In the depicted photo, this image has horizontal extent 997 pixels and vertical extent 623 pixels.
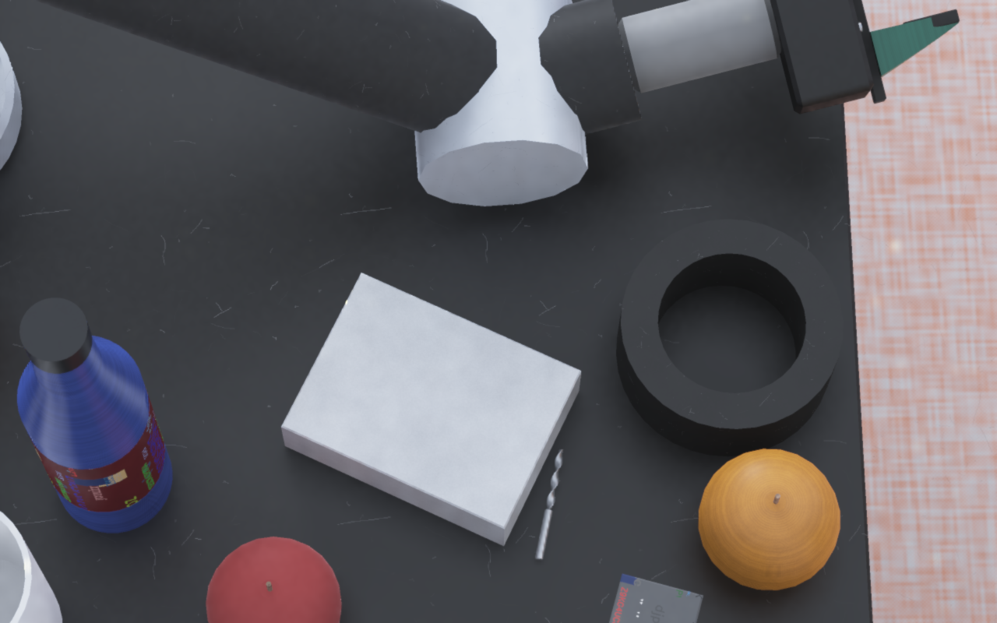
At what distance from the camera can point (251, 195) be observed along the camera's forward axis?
4.994ft

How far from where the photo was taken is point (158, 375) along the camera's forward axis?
58.54 inches

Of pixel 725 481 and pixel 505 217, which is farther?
pixel 505 217

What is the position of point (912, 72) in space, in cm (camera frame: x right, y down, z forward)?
(34.4, -19.8, 234.8)

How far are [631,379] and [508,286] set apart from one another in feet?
0.307

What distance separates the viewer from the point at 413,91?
1418 millimetres

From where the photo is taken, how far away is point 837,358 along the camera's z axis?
56.83 inches

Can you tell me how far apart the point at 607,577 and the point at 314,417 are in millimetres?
171

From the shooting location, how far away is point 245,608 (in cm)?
138.4

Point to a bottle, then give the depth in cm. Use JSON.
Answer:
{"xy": [91, 420], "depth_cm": 131.0}

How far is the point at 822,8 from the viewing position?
1.440 m

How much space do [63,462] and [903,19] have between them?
1199 mm

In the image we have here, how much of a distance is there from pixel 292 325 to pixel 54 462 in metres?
0.190

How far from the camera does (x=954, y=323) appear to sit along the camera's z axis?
2.274 meters

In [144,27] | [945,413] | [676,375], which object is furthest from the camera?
[945,413]

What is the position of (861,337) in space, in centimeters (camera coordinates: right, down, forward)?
(29.1, 2.1, 226.9)

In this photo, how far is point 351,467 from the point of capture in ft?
4.765

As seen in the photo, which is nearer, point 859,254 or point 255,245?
point 255,245
